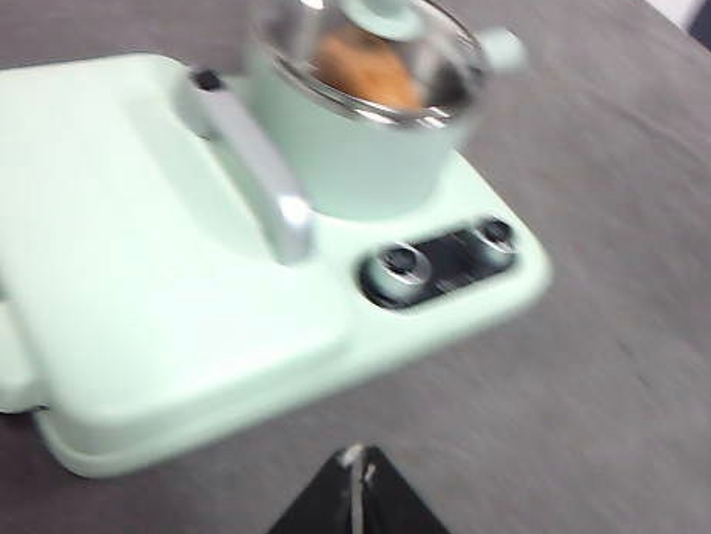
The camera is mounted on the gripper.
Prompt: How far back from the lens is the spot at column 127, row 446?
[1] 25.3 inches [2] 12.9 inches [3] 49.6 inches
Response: 2

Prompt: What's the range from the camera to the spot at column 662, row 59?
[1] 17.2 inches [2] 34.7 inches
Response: 2

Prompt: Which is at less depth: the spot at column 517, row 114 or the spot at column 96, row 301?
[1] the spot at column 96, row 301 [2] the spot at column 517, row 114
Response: 1

